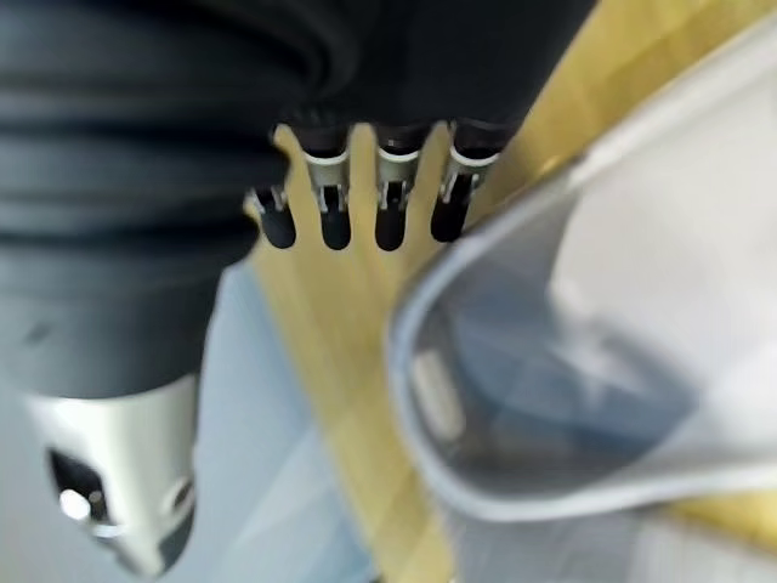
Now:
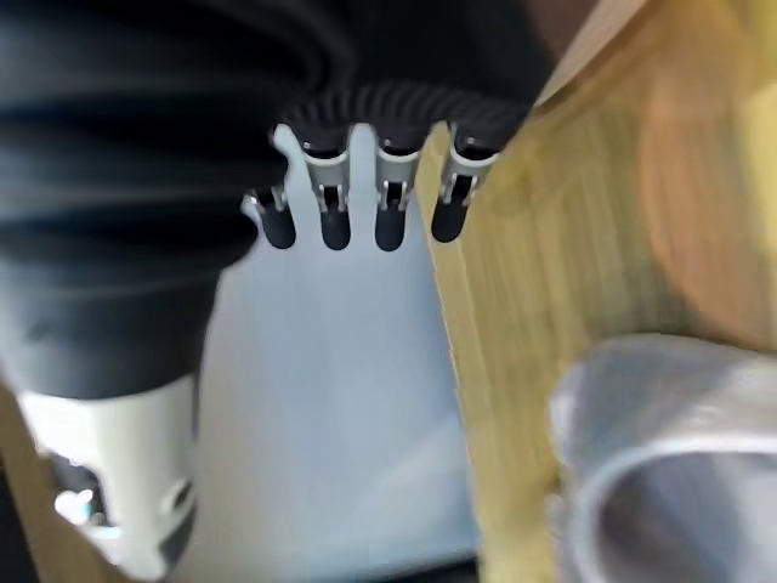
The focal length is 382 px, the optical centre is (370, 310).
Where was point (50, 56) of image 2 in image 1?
on the gripper
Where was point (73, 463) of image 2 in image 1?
on the gripper
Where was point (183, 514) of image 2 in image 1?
on the gripper
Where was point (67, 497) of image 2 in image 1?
on the gripper
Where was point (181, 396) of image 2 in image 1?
on the gripper
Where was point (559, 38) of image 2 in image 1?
on the gripper
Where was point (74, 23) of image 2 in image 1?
on the gripper
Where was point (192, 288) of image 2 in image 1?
on the gripper
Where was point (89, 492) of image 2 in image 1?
on the gripper
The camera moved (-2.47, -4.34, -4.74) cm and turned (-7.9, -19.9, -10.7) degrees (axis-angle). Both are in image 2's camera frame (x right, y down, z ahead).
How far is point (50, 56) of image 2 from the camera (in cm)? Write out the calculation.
Same point in image 1: it moves with the camera, so can't triangulate
Estimated depth ≈ 3.9 cm
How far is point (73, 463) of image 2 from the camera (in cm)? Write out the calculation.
Same point in image 1: it moves with the camera, so can't triangulate
Estimated depth ≈ 6.4 cm
